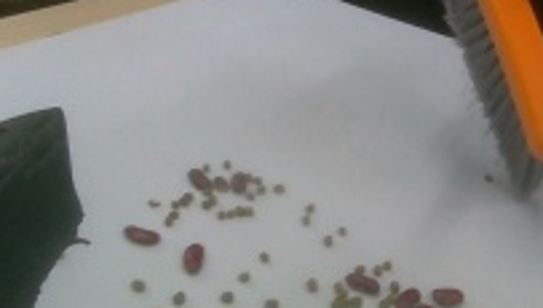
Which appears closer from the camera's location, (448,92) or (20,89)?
(20,89)

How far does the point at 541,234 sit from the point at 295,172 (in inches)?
5.47

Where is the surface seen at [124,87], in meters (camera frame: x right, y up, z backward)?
(-0.103, 0.048, -0.407)

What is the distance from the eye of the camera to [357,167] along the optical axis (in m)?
0.355

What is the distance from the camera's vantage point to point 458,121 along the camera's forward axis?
16.29 inches

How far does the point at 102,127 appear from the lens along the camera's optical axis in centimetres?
36.3

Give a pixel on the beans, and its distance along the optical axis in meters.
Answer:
[311, 285], 0.270 meters

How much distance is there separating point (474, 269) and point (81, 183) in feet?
0.682

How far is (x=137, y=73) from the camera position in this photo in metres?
0.427

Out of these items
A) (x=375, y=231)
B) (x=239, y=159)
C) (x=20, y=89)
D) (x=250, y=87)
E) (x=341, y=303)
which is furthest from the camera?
(x=250, y=87)

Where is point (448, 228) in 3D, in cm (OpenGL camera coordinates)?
(9.4, -3.9, -31.4)

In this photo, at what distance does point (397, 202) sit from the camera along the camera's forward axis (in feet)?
1.084

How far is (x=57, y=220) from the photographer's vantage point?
0.088m

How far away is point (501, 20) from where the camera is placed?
0.282 metres

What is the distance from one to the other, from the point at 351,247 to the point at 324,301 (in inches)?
1.52

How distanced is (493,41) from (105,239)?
0.709ft

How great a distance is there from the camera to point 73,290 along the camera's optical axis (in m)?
0.257

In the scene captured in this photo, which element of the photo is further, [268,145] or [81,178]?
[268,145]
